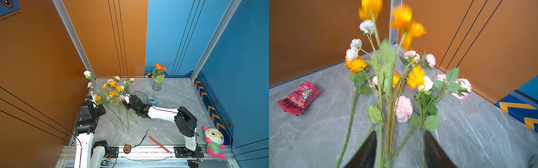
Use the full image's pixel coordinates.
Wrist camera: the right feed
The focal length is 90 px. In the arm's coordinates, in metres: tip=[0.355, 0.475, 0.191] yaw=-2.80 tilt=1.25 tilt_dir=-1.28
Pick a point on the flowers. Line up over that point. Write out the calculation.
Flowers: at (403, 108)
Going straight down, the gripper lands at: (389, 160)
Gap right in the picture ≈ 0.032 m
Gap up in the picture ≈ 0.108 m
Picture right, in the arm's axes = (cos(yaw), sin(yaw)) = (cos(-2.80), sin(-2.80)) = (-0.942, -0.335)
Picture up, in the arm's axes = (-sin(yaw), cos(yaw)) = (0.335, -0.942)
Move = gap right × picture right + gap up × picture up = 0.032 × (-0.942, -0.335) + 0.108 × (0.335, -0.942) = (0.006, -0.112) m
New position = tip + move = (0.355, 0.475) + (0.006, -0.112) = (0.361, 0.363) m
Length of the move = √(0.006² + (-0.112)²) = 0.112 m
Already lined up (within 0.02 m)? 0.112 ≥ 0.02, so no
